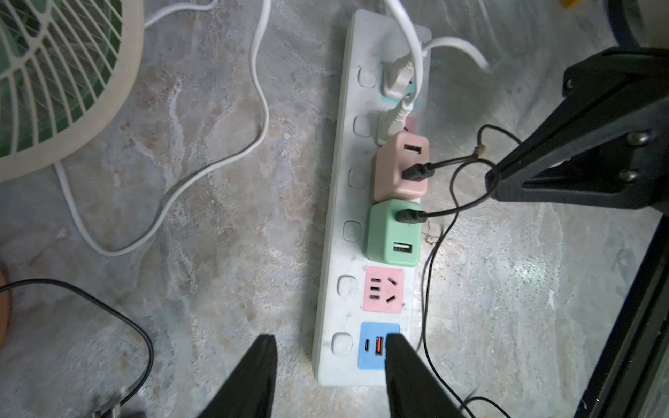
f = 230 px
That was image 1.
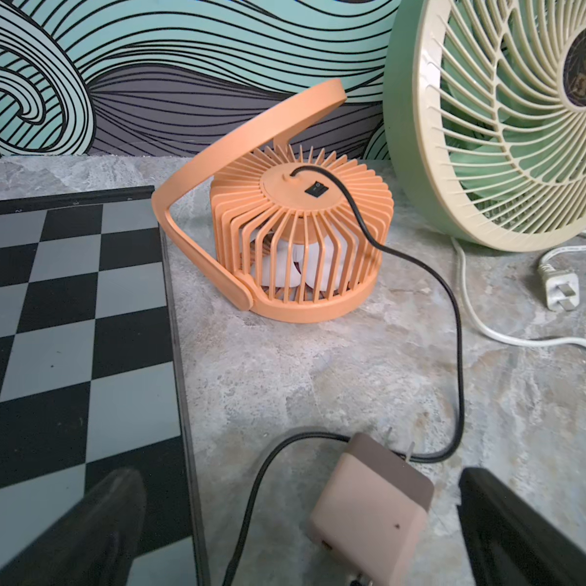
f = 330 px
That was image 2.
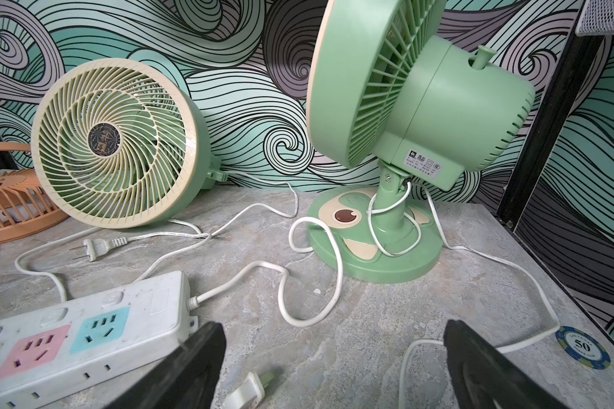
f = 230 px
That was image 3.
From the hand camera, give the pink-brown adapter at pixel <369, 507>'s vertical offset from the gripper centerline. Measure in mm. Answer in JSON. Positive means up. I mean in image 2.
{"up_mm": -45}

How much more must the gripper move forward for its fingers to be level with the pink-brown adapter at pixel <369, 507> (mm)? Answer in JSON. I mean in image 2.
{"estimate_mm": 21}

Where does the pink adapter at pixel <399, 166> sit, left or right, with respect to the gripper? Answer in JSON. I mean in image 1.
{"estimate": "right"}

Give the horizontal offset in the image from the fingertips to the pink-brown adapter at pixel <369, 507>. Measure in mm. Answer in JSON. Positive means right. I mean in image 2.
{"right_mm": 28}

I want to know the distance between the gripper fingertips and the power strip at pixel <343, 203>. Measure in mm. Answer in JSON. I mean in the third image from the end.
{"estimate_mm": 111}

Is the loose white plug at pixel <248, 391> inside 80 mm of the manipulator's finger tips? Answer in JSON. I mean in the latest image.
{"estimate": false}

